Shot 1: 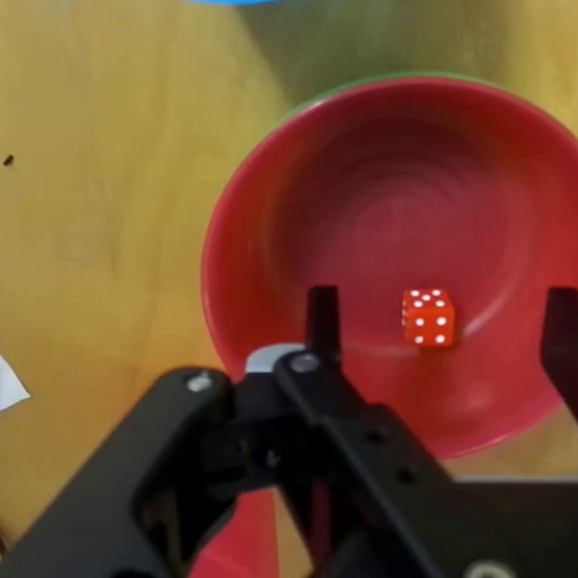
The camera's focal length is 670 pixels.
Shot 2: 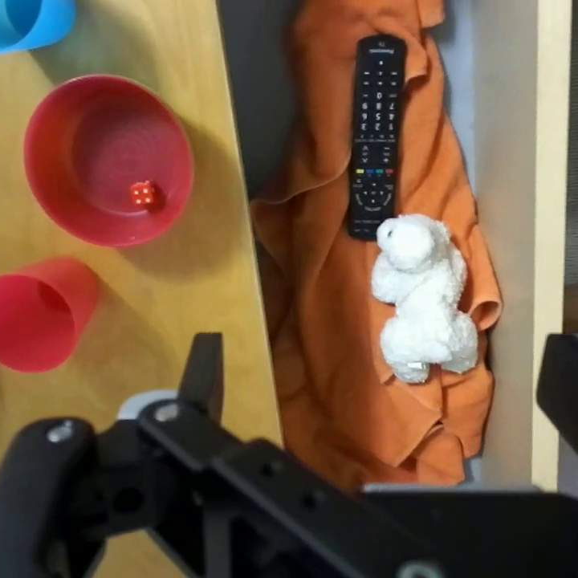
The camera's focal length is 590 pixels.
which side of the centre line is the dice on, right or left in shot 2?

left

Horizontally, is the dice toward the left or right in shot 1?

right

